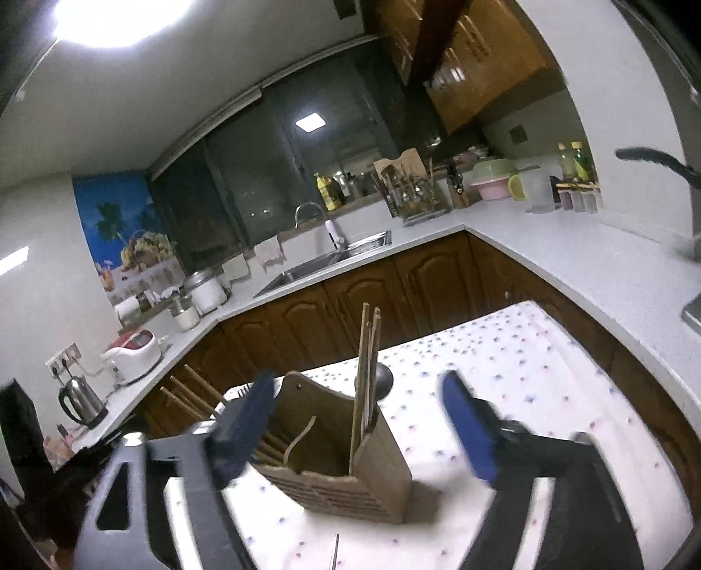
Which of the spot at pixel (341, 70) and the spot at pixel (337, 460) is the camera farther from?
the spot at pixel (341, 70)

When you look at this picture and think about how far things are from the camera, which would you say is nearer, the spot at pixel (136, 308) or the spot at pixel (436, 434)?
the spot at pixel (436, 434)

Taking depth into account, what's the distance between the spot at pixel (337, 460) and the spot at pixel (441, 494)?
around 12 centimeters

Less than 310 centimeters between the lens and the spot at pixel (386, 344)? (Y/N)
Y

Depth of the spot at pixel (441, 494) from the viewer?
around 23 centimeters

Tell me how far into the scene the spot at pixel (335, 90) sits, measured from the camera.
around 150 centimeters

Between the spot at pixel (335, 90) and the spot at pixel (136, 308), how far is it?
around 205 centimeters

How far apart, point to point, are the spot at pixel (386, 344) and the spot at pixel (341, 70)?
around 190 centimeters

